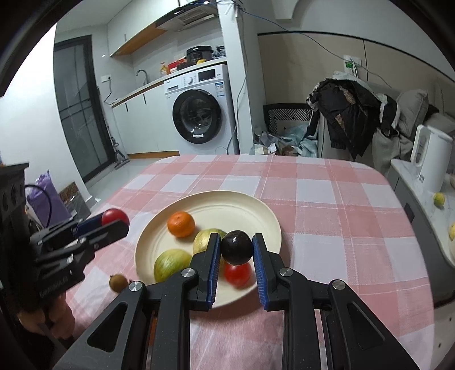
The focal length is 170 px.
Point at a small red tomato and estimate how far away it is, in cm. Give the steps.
Location: (238, 274)
Edge pixels: (223, 276), (251, 275)
Size in the image = sqrt((251 - 223)^2 + (276 - 275)^2) = 28 px
Real size ≈ 3.0 cm
Distance from the camera = focal length * real size / size in the image = 170 * 3.0 / 28 = 18.2 cm
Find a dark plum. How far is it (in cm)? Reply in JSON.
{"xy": [237, 247], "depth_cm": 11.3}
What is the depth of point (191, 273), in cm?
7.6
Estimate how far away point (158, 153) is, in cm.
207.8
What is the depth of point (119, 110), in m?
1.877
